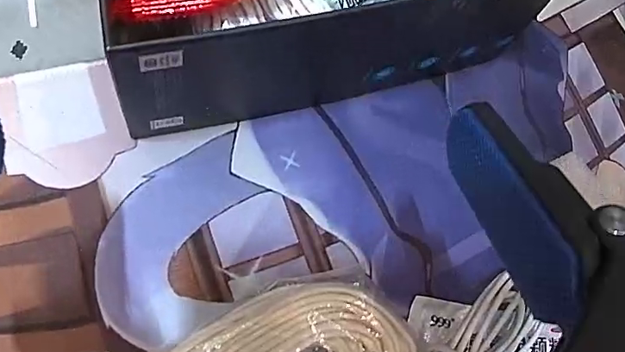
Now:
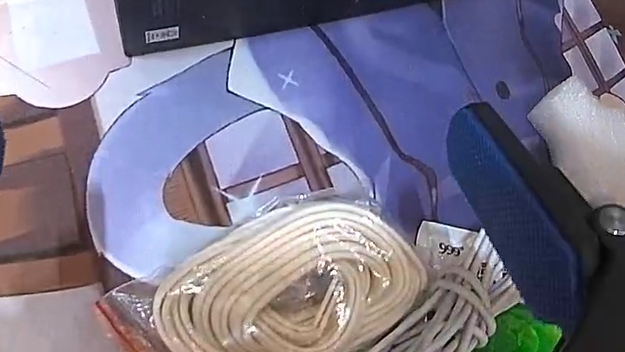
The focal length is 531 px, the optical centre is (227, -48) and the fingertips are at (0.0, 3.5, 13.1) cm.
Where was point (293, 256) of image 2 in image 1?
[290, 335]
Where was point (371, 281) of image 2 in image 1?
out of view
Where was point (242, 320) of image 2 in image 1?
out of view
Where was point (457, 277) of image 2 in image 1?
out of view
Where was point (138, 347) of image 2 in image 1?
out of view
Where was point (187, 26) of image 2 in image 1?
[191, 114]
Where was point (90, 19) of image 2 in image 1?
[96, 99]
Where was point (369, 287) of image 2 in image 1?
out of view
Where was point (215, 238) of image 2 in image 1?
[217, 315]
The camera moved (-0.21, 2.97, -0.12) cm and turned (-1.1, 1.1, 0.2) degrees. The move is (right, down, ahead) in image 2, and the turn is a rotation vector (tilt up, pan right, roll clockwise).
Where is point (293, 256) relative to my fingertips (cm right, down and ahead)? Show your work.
Match in image 1: (290, 335)
Lens distortion: too large to triangulate
Depth by eye ~ 14.7 cm
Right of the camera ~ 2.1 cm
Down from the camera ~ 9.6 cm
From the fingertips = (right, down, depth) - fingertips = (2.1, 9.6, 14.7) - (0.0, 3.5, 13.1) = (2.1, 6.1, 1.6) cm
Between the fingers? no
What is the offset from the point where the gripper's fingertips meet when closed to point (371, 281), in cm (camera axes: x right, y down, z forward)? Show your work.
Match in image 1: out of view, so can't triangulate
Depth by eye ~ 14.7 cm
Right of the camera ~ 4.8 cm
Down from the camera ~ 10.9 cm
From the fingertips = (right, down, depth) - fingertips = (4.8, 10.9, 14.7) - (0.0, 3.5, 13.1) = (4.8, 7.4, 1.6) cm
Between the fingers? no
